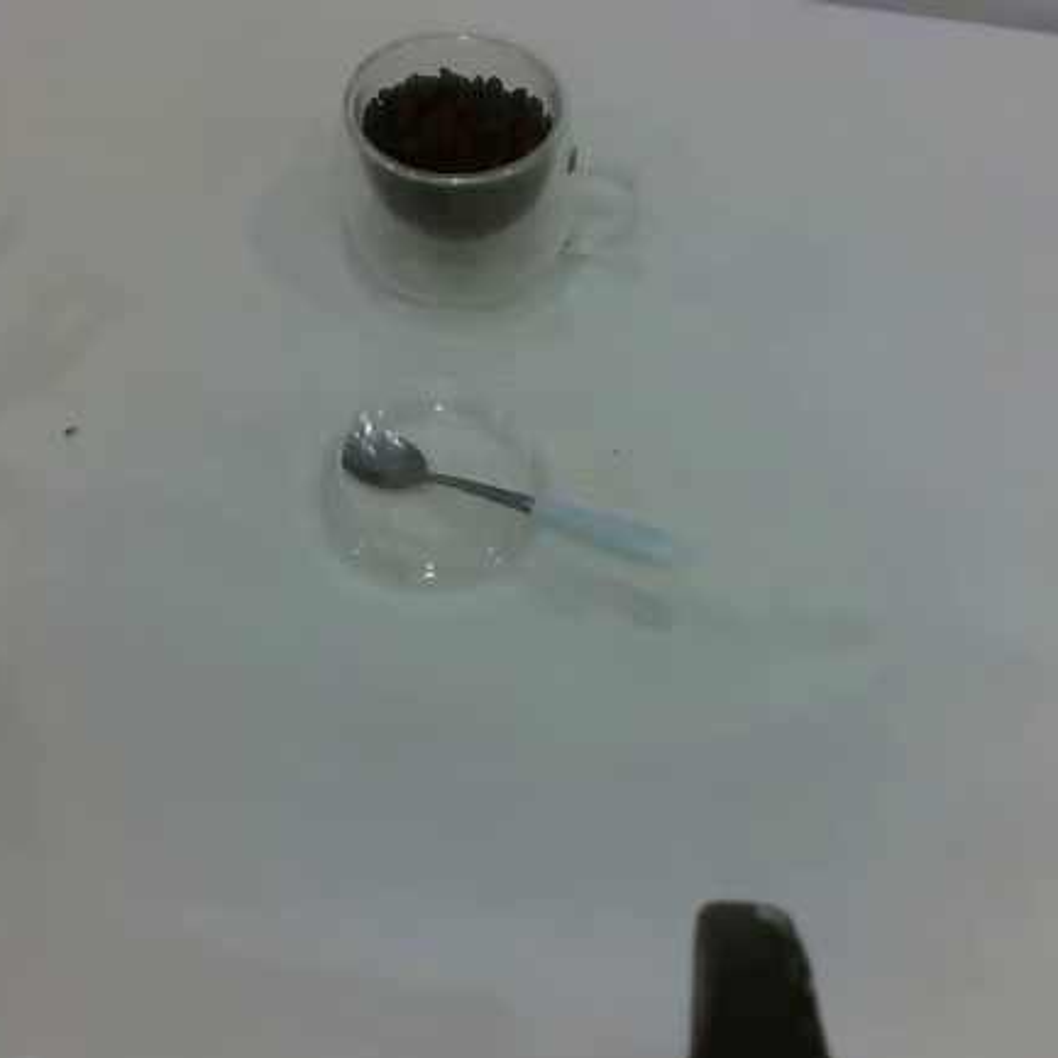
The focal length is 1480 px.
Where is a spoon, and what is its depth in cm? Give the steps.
Pixel: (382, 458)
Edges: (343, 445), (684, 559)
Size in the image = sqrt((684 - 343)**2 + (559 - 445)**2) = 360 px
Real size ~ 13.9 cm
Depth = focal length * real size / size in the image = 1480 * 13.9 / 360 = 57.1 cm
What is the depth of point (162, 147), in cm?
67.4
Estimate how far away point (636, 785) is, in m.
0.508
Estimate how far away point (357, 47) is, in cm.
71.3
